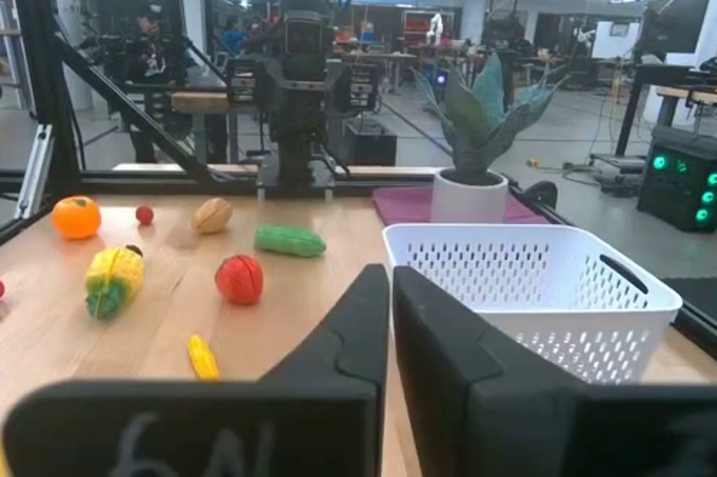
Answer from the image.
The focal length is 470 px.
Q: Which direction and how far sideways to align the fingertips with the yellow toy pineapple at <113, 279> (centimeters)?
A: left 22.4
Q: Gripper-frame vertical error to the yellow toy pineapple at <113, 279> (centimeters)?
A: down 14.7
